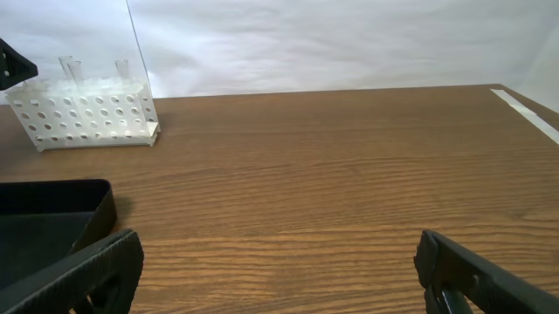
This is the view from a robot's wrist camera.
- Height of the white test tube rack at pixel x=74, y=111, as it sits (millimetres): 105
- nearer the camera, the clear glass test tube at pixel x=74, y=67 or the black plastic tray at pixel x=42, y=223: black plastic tray
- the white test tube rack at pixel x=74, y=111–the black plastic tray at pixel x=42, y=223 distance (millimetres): 169
